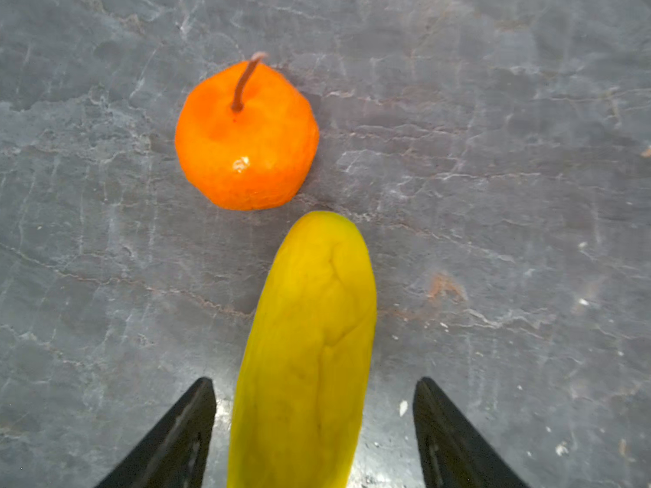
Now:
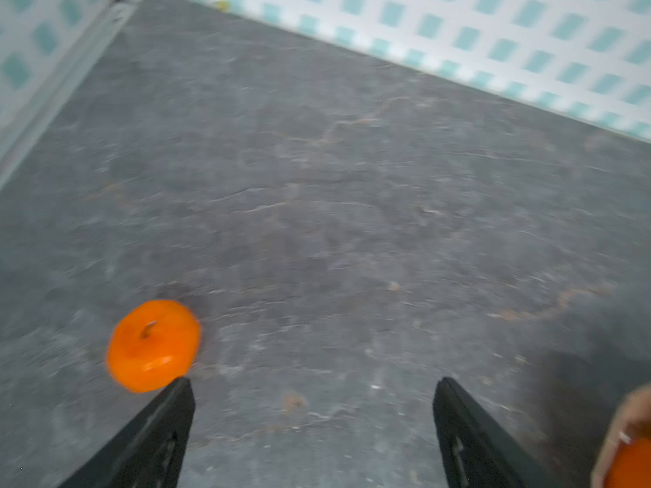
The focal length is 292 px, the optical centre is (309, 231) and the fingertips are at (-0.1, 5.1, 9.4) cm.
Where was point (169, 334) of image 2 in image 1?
[276, 115]
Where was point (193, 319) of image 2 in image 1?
[310, 112]
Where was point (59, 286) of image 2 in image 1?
[115, 38]
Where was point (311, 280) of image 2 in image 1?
[499, 109]
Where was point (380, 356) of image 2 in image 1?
[601, 258]
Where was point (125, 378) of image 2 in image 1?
[202, 177]
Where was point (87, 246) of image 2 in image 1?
out of view
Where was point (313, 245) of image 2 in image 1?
[512, 51]
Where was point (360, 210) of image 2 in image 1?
[610, 3]
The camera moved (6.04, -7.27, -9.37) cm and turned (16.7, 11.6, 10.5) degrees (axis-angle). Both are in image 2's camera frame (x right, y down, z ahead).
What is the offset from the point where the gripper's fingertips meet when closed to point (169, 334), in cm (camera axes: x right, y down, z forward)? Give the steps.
Same point in image 1: (276, 115)
Lens distortion: small, but non-square pixels can throw off triangulation
Depth by eye ~ 21.1 cm
Right of the camera ~ -10.1 cm
Down from the camera ~ 6.9 cm
From the fingertips = (right, down, depth) - fingertips = (-10.1, 6.9, 21.1) - (-0.1, 5.1, 9.4) = (-10.0, 1.8, 11.7) cm
Between the fingers? no
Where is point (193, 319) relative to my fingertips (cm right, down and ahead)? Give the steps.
Same point in image 1: (310, 112)
Lens distortion: small, but non-square pixels can throw off triangulation
Depth by eye ~ 22.9 cm
Right of the camera ~ -9.2 cm
Down from the camera ~ 6.5 cm
From the fingertips = (right, down, depth) - fingertips = (-9.2, 6.5, 22.9) - (-0.1, 5.1, 9.4) = (-9.1, 1.4, 13.5) cm
Between the fingers? no
